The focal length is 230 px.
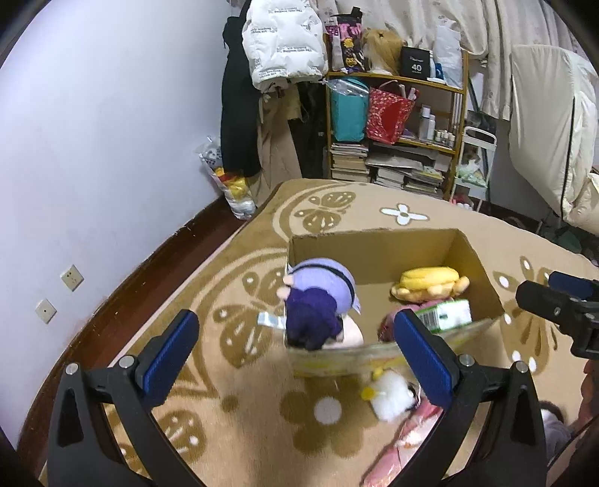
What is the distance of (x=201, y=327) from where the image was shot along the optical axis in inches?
12.47

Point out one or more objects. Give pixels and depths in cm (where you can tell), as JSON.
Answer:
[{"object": "purple plush doll", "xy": [318, 299], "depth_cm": 18.4}, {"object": "shelf", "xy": [426, 145], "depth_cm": 92.8}, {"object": "plastic bag", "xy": [232, 187], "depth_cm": 115.5}, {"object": "open cardboard box", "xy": [374, 247], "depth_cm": 29.0}, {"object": "white fluffy keychain toy", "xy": [389, 393], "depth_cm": 19.1}, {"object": "white garment cover", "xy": [550, 131]}]

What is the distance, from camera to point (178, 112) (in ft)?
2.85

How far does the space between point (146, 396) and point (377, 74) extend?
3.990 ft

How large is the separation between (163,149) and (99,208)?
0.40 metres

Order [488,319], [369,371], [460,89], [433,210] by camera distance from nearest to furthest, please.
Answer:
[488,319] → [369,371] → [433,210] → [460,89]

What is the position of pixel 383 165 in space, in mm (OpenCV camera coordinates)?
(456, -414, 1105)

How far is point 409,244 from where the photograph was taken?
11.28 inches

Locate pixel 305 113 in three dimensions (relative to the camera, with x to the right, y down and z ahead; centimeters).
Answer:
(5.1, -70.9, 110.7)

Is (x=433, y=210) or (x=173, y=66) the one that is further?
(x=173, y=66)

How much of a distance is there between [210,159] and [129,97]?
526 millimetres

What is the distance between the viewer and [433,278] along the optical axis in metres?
0.25

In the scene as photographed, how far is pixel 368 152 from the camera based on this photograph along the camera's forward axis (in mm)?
1132

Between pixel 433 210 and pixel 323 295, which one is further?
pixel 433 210

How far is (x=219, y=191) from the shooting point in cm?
132.0

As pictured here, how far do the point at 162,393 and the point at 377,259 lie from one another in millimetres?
296

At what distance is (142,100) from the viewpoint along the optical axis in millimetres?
684

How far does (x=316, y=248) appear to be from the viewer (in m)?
0.29
